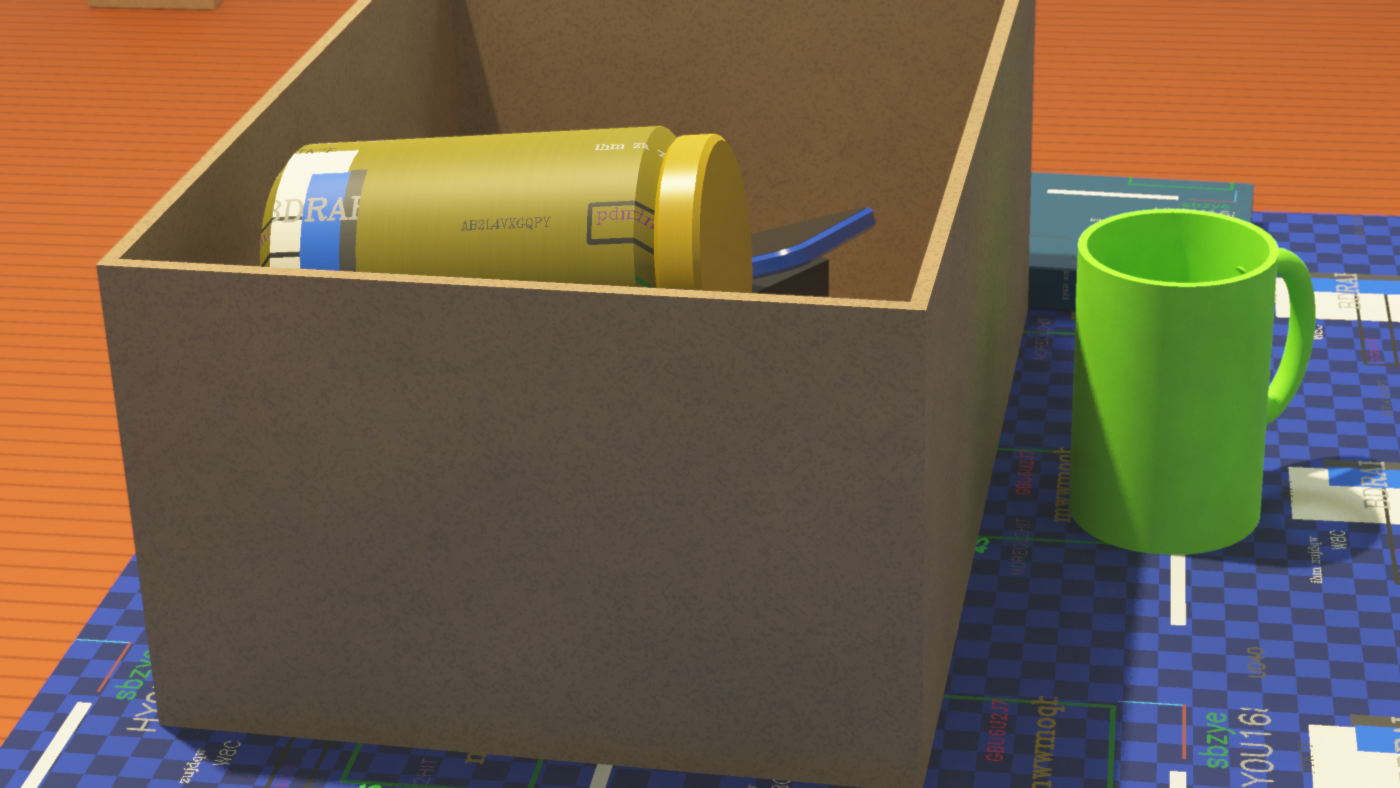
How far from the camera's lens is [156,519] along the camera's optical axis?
0.886 metres

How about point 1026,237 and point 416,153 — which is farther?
point 1026,237

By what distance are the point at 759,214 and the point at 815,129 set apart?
0.159 ft

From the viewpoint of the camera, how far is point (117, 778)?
895 millimetres

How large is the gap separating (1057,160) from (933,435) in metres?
2.473

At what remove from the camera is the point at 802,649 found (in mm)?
860

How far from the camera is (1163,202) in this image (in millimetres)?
1262

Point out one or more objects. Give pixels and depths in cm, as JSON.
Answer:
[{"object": "mug", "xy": [1179, 376], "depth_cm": 97.6}]

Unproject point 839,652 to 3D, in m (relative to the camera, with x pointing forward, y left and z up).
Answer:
(0.857, -0.044, -0.081)

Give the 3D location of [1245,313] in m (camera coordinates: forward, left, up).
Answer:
(0.972, -0.195, 0.029)

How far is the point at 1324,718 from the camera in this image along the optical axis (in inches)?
35.69

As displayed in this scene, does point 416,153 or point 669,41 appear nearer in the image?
point 416,153

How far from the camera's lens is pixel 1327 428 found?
1097mm

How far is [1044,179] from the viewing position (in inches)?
50.87

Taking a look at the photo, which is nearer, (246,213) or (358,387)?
(358,387)

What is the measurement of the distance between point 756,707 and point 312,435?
16.6cm

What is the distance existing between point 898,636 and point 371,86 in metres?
0.367

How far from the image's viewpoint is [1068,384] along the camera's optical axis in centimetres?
114.0
